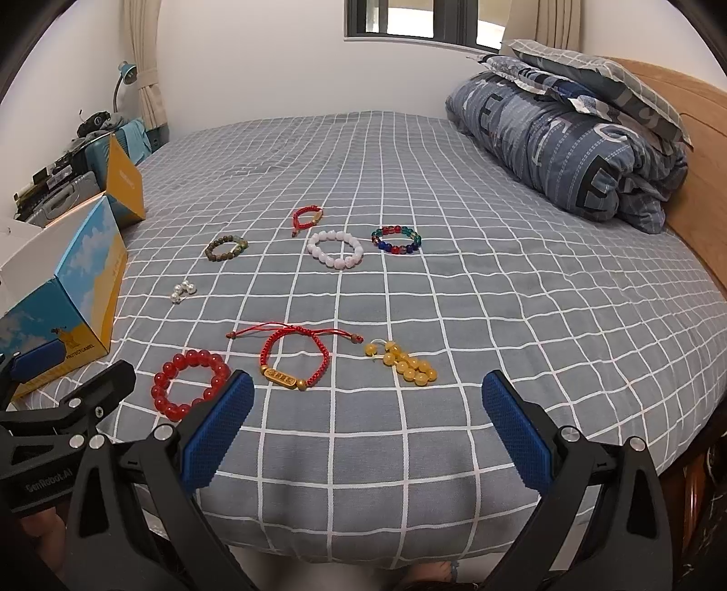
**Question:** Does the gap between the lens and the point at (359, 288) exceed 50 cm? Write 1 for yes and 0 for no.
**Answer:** 0

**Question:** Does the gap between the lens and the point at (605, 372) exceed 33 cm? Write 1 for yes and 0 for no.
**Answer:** 0

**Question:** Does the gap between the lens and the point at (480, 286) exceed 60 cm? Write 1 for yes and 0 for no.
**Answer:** 0

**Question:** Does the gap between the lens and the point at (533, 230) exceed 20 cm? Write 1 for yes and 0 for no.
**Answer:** 1

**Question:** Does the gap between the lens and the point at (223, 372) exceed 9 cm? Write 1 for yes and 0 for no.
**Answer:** 1

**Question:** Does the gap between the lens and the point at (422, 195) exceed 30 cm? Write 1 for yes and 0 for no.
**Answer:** 1

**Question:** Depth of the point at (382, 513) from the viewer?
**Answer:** roughly 13.5 cm

